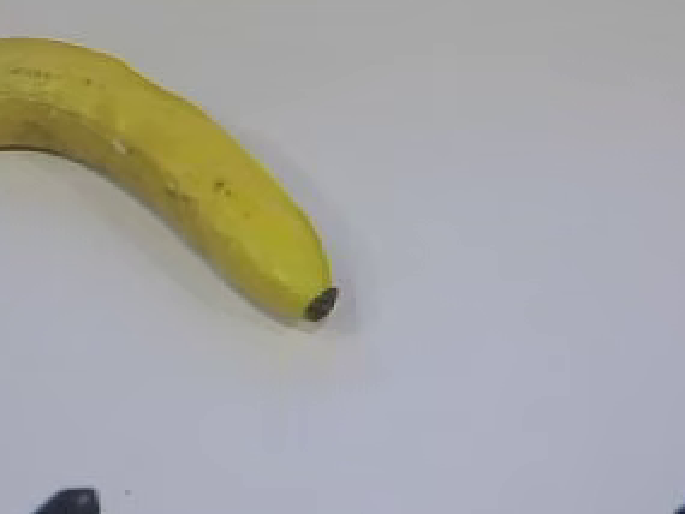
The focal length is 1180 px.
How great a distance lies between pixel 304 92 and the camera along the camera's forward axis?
0.481m

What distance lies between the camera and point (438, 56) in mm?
496

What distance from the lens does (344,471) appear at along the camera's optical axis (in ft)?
1.214

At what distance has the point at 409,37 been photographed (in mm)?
504

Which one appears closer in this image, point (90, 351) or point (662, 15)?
point (90, 351)

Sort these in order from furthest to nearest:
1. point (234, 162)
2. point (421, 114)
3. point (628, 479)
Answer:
point (421, 114)
point (234, 162)
point (628, 479)

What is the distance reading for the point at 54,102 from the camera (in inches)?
16.92

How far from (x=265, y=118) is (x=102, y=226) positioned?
81 mm

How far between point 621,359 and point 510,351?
1.49 inches

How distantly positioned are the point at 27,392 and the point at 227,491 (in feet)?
0.247

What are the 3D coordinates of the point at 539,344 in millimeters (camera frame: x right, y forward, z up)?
(68, 402, -30)

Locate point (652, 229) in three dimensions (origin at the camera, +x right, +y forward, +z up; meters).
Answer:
(0.116, 0.436, 0.010)

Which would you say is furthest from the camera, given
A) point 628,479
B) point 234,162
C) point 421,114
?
point 421,114

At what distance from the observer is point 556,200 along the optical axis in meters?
0.445

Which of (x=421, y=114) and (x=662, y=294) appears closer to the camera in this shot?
(x=662, y=294)

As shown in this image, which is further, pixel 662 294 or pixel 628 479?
pixel 662 294

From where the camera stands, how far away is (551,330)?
405 mm

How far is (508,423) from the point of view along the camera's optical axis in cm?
38.2

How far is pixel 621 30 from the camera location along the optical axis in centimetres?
51.0

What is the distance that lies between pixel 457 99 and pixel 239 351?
15.1 centimetres

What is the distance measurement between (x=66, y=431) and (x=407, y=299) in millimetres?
123

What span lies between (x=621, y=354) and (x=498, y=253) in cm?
5.9

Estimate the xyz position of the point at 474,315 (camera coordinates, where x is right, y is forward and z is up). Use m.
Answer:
(0.046, 0.409, -0.021)
